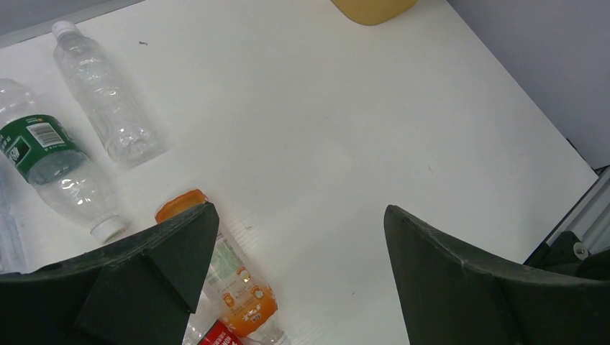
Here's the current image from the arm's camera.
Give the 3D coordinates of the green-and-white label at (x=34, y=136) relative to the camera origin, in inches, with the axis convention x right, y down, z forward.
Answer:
(-12.0, -1.7, 13.5)
